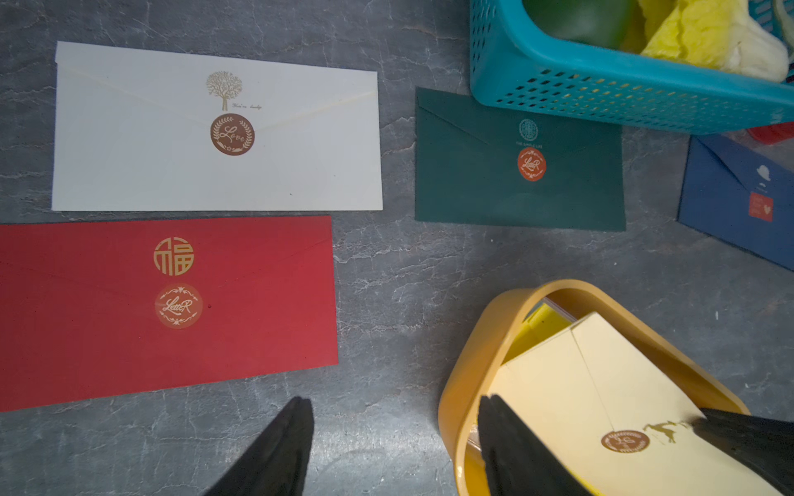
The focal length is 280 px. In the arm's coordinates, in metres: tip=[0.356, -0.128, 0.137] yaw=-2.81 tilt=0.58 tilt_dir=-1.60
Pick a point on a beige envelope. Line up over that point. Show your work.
Beige envelope: at (608, 412)
Where the gripper would land: (357, 329)
Gap right in the picture ≈ 0.173 m
Gap up in the picture ≈ -0.052 m
Picture right, in the arm's axes = (cos(yaw), sin(yaw)) = (cos(-2.81), sin(-2.81)) = (-0.946, -0.326)
Picture up, in the arm's axes = (-sin(yaw), cos(yaw)) = (0.326, -0.946)
Move = gap right × picture right + gap up × picture up = 0.173 × (-0.946, -0.326) + (-0.052) × (0.326, -0.946) = (-0.181, -0.007) m
New position = tip + move = (0.356, -0.128) + (-0.181, -0.007) = (0.175, -0.135) m
Length of the move = √((-0.181)² + (-0.007)²) = 0.181 m
Lined up before moving (within 0.02 m)? 0.181 ≥ 0.02, so no
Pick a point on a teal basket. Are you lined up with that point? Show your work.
Teal basket: at (530, 71)
Where the gripper would land: (357, 329)
Gap right in the picture ≈ 0.108 m
Gap up in the picture ≈ 0.168 m
Picture right, in the arm's axes = (cos(yaw), sin(yaw)) = (cos(-2.81), sin(-2.81)) = (-0.946, -0.326)
Picture up, in the arm's axes = (-sin(yaw), cos(yaw)) = (0.326, -0.946)
Move = gap right × picture right + gap up × picture up = 0.108 × (-0.946, -0.326) + 0.168 × (0.326, -0.946) = (-0.047, -0.194) m
New position = tip + move = (0.356, -0.128) + (-0.047, -0.194) = (0.309, -0.322) m
Length of the move = √((-0.047)² + (-0.194)²) = 0.200 m
Lined up (within 0.02 m)? 0.200 ≥ 0.02, so no
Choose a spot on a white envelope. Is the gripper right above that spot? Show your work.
White envelope: at (139, 156)
Where the gripper would land: (357, 329)
Gap right in the picture ≈ -0.154 m
Gap up in the picture ≈ 0.121 m
Picture right, in the arm's axes = (cos(yaw), sin(yaw)) = (cos(-2.81), sin(-2.81)) = (-0.946, -0.326)
Picture up, in the arm's axes = (-sin(yaw), cos(yaw)) = (0.326, -0.946)
Move = gap right × picture right + gap up × picture up = -0.154 × (-0.946, -0.326) + 0.121 × (0.326, -0.946) = (0.185, -0.064) m
New position = tip + move = (0.356, -0.128) + (0.185, -0.064) = (0.541, -0.192) m
Length of the move = √(0.185² + (-0.064)²) = 0.196 m
Lined up (within 0.02 m)? 0.196 ≥ 0.02, so no
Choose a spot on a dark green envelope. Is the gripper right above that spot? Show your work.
Dark green envelope: at (472, 187)
Where the gripper would land: (357, 329)
Gap right in the picture ≈ 0.101 m
Gap up in the picture ≈ 0.113 m
Picture right, in the arm's axes = (cos(yaw), sin(yaw)) = (cos(-2.81), sin(-2.81)) = (-0.946, -0.326)
Picture up, in the arm's axes = (-sin(yaw), cos(yaw)) = (0.326, -0.946)
Move = gap right × picture right + gap up × picture up = 0.101 × (-0.946, -0.326) + 0.113 × (0.326, -0.946) = (-0.059, -0.140) m
New position = tip + move = (0.356, -0.128) + (-0.059, -0.140) = (0.297, -0.268) m
Length of the move = √((-0.059)² + (-0.140)²) = 0.152 m
Lined up (within 0.02 m)? 0.152 ≥ 0.02, so no
